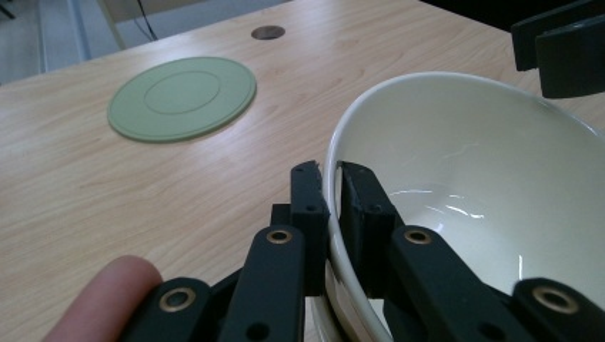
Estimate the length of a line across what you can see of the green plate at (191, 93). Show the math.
Real span: about 15.5 cm
Edges: (109, 117), (255, 81)
Span in pixels = sqrt((255 - 109)^2 + (117 - 81)^2) = 150 px
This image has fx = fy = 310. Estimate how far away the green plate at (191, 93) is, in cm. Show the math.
Depth = focal length * real span / span in pixels = 310 * 15.5 / 150 = 32.0 cm
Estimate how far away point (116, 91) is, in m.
0.345
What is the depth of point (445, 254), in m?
0.064
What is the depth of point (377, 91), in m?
0.153
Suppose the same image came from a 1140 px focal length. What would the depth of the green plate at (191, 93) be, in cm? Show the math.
Depth = focal length * real span / span in pixels = 1140 * 15.5 / 150 = 117.8 cm
